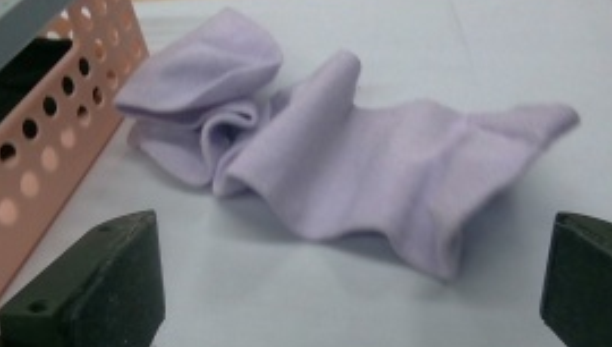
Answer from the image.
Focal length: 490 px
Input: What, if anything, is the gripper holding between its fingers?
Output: Nothing
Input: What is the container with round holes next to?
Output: It is next to a crumpled lilac piece of fabric.
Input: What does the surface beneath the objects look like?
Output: It is a pale, bluish-white flat surface.
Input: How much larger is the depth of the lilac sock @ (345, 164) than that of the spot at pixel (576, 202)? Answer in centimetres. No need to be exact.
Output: Just about 3 cm.
